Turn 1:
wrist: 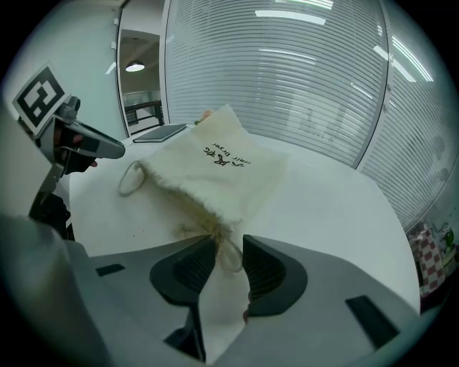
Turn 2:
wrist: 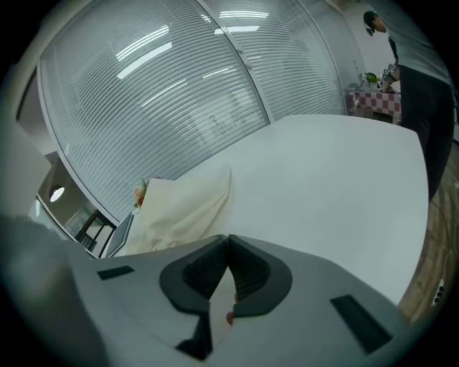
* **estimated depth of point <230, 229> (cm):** 15.0
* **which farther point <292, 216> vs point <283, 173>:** point <283, 173>
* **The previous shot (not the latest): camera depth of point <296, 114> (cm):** 35.1
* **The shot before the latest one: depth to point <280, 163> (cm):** 25.0
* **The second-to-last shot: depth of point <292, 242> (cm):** 11.3
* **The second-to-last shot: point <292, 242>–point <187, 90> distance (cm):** 72.7
